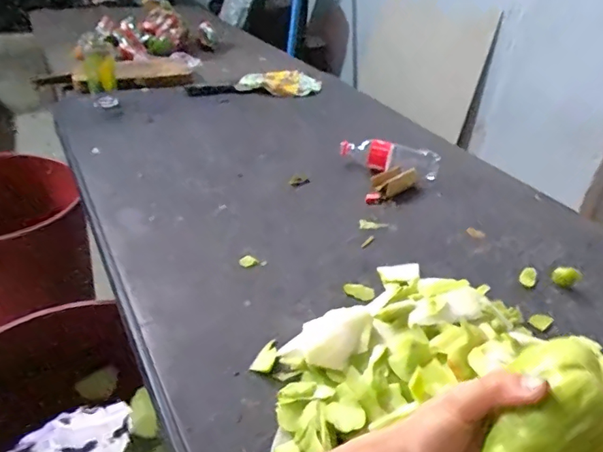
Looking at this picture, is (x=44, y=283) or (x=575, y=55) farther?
(x=575, y=55)

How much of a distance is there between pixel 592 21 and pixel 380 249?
43.41 inches

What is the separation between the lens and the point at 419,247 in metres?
0.736

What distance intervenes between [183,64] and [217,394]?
1197mm

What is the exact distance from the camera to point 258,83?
1299mm

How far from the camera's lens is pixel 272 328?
0.564 m

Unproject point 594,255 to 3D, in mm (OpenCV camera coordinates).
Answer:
(447, 45, 751)

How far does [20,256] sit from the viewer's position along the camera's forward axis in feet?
3.491

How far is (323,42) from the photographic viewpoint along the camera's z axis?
96.99 inches

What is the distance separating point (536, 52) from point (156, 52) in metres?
1.215

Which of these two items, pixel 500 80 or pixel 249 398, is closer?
pixel 249 398

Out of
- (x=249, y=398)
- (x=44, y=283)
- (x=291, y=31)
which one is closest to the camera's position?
(x=249, y=398)

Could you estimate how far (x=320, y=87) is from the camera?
1.311 m

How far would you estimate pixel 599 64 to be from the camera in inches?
52.72

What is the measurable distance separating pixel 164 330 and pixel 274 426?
0.621 ft

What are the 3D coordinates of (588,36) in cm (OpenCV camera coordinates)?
(79.8, -52.7, 136.7)

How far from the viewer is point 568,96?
1.429 meters

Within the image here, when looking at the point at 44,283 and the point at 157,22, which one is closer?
the point at 44,283

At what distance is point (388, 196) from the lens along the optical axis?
855 mm

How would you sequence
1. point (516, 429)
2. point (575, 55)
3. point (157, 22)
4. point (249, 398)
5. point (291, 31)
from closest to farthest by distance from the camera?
point (516, 429), point (249, 398), point (575, 55), point (157, 22), point (291, 31)

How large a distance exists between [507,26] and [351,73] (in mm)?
1135

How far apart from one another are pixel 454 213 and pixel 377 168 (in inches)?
6.87

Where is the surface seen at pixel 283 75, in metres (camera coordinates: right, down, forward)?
(-0.048, -0.411, 1.345)
